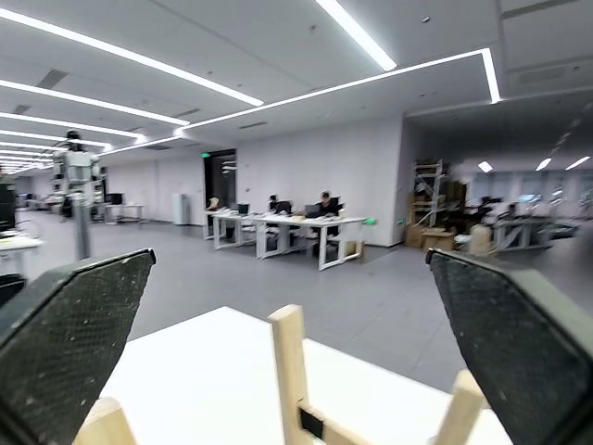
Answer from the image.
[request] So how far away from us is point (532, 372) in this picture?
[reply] 6.2cm.
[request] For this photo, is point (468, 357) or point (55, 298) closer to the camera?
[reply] Point (55, 298).
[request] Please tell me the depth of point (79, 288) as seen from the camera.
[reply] 6.5cm.
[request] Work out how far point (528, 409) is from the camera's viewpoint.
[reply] 6.3cm.
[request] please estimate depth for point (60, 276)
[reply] 6.4cm.
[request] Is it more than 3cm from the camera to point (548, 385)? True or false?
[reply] True.
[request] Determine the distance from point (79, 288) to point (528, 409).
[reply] 10.7cm.
